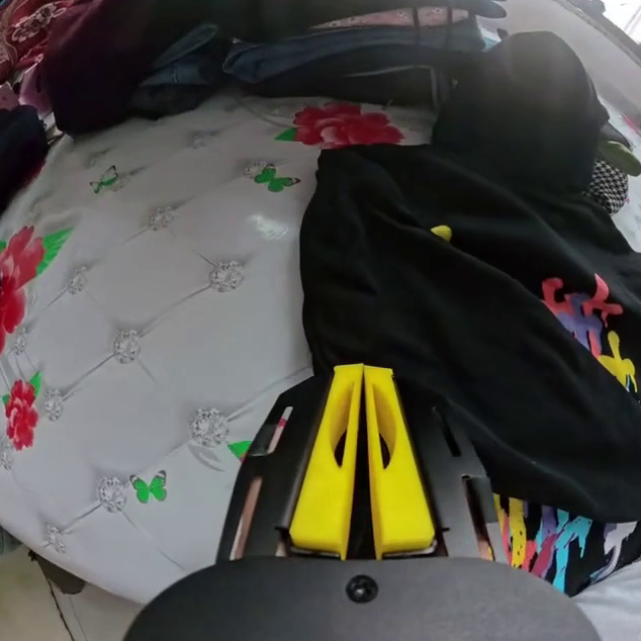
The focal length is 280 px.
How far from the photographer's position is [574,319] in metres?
0.29

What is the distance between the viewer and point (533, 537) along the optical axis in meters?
0.19

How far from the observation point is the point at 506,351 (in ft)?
0.84

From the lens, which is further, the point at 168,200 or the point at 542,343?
the point at 168,200

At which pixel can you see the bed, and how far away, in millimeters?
(143, 299), 305 millimeters

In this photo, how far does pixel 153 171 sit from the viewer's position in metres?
0.38

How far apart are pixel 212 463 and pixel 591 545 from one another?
0.48 metres

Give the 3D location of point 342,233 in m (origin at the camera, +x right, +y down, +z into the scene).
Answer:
(0.020, -0.089, 0.284)

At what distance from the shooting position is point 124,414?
260mm

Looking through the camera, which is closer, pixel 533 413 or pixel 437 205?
pixel 533 413

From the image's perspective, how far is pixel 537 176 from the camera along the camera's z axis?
33.9cm

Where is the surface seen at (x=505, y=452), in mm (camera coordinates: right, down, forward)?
(170, 119, 206)

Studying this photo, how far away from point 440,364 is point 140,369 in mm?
313

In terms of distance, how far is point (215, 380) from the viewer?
0.28m

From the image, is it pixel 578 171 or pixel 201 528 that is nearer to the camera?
pixel 201 528

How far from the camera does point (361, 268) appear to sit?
0.27 meters

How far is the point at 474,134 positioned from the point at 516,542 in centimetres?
54.0

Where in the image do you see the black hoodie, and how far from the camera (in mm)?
(476, 299), 271 mm

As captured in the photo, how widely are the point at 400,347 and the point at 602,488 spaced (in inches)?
12.87
